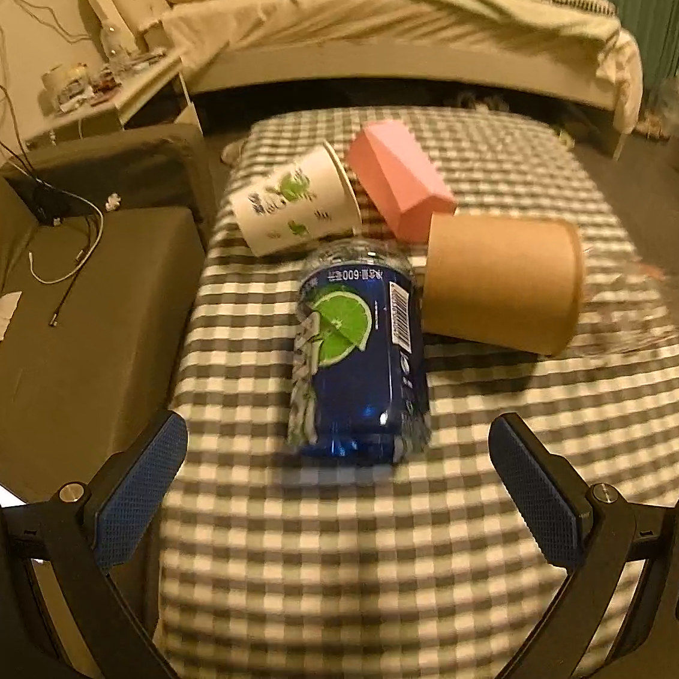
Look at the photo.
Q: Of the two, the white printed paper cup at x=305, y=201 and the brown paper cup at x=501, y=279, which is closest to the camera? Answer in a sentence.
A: Between the white printed paper cup at x=305, y=201 and the brown paper cup at x=501, y=279, the lens is nearest to the brown paper cup.
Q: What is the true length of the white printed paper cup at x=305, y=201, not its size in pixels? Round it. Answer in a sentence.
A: Physically, the white printed paper cup at x=305, y=201 is about 8 centimetres in length.
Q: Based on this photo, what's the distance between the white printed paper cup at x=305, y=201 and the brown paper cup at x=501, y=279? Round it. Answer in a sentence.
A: The real-world distance between the white printed paper cup at x=305, y=201 and the brown paper cup at x=501, y=279 is approximately 13 centimetres.
